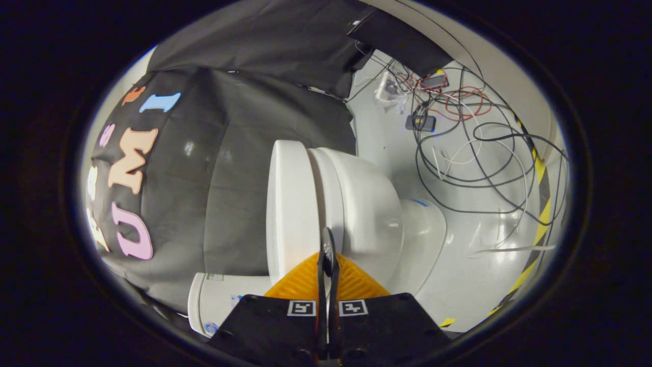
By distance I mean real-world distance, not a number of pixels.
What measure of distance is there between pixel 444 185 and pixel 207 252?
894 mm

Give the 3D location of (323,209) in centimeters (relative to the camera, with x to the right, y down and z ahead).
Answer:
(-0.5, 1.9, 14.8)

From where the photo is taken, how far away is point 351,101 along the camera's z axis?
0.898 metres

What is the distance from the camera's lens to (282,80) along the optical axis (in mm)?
771

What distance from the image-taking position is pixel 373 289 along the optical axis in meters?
0.082

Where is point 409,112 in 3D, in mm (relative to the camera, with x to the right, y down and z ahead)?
(282, -310, 475)

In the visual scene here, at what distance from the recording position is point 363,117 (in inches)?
30.09

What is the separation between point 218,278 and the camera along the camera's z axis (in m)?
0.400

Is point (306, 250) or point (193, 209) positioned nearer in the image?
point (306, 250)

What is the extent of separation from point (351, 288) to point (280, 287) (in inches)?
1.72

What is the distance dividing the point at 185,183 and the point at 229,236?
1.103 feet

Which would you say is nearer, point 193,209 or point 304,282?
point 304,282

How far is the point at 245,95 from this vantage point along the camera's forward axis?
0.687 m

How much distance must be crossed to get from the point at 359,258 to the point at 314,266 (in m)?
0.044

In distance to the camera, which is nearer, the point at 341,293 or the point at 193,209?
the point at 341,293

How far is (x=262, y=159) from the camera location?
712 millimetres

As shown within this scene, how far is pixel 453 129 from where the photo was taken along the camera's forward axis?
319mm
